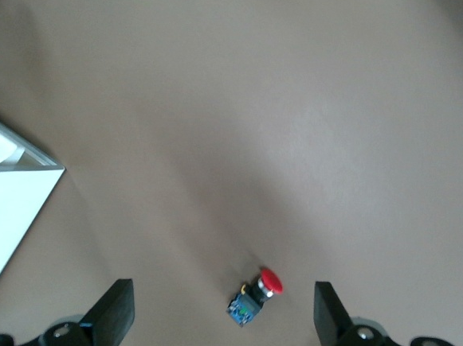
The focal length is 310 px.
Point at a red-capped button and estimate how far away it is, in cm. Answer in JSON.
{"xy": [271, 279], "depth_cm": 42.0}
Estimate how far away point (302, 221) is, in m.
0.43
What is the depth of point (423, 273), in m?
0.41
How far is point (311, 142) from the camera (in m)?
0.42
